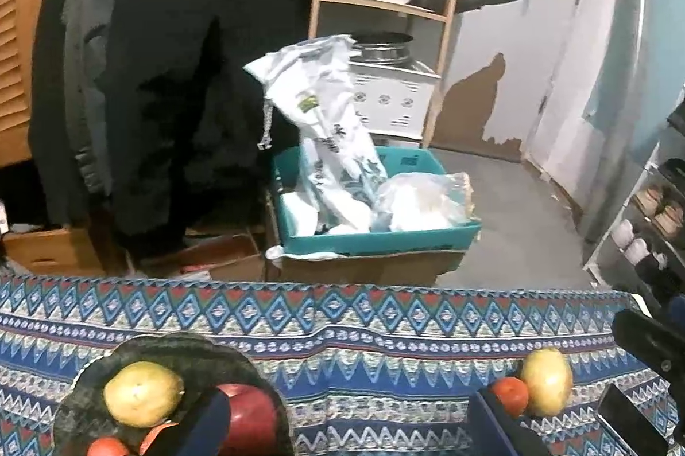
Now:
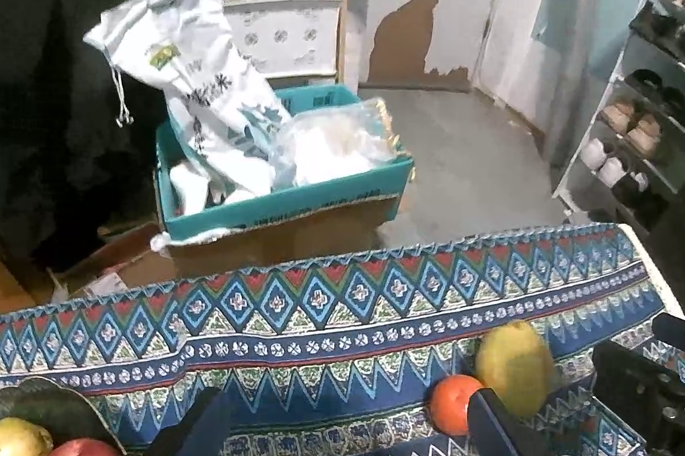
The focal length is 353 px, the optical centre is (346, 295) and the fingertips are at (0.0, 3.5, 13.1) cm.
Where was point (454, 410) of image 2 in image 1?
[508, 398]
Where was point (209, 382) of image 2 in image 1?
[344, 357]
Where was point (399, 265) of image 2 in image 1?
[473, 301]
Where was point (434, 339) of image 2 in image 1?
[492, 355]
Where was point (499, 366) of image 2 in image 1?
[538, 374]
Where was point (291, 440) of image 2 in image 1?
[397, 405]
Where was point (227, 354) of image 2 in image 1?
[357, 340]
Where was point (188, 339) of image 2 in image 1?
[329, 325]
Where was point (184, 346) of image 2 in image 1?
[324, 330]
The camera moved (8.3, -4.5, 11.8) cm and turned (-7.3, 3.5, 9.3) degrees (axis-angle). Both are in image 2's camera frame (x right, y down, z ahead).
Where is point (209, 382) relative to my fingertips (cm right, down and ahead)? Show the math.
Match in image 1: (344, 357)
Lens distortion: too large to triangulate
Estimated depth ≈ 24.1 cm
Right of the camera ≈ -10.1 cm
Down from the camera ≈ 6.4 cm
From the fingertips = (right, down, depth) − fingertips = (-10.1, 6.4, 24.1) − (0.0, 3.5, 13.1) = (-10.1, 2.9, 11.0) cm
Would the fingertips close on that exact spot? no
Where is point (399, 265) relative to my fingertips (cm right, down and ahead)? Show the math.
Match in image 1: (473, 301)
Lens distortion: too large to triangulate
Estimated depth ≈ 32.7 cm
Right of the camera = (x − centre x) × depth ÷ focal length = (399 − 346) × 32.7 ÷ 353 = 4.9 cm
Down from the camera = (y − centre y) × depth ÷ focal length = (265 − 295) × 32.7 ÷ 353 = -2.8 cm
From the fingertips = (right, down, depth) − fingertips = (4.9, -2.8, 32.7) − (0.0, 3.5, 13.1) = (4.9, -6.3, 19.6) cm
Would the fingertips close on that exact spot? no
